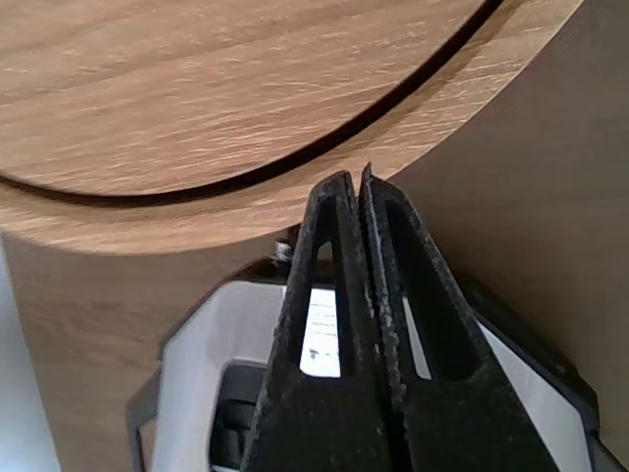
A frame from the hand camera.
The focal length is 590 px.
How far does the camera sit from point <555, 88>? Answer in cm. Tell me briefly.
Judging by eye, point <555, 88> is 68.9cm from the camera.
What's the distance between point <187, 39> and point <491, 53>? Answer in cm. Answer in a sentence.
In the real scene, point <187, 39> and point <491, 53> are separated by 9.3cm, point to point.
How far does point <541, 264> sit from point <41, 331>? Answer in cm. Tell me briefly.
A string stretched from point <41, 331> to point <541, 264> would measure 92.0cm.
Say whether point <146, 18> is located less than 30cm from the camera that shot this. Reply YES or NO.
YES
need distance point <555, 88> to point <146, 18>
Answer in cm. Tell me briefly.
The straight-line distance between point <555, 88> and point <146, 18> is 61.3cm.
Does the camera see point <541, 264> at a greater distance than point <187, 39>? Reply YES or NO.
YES
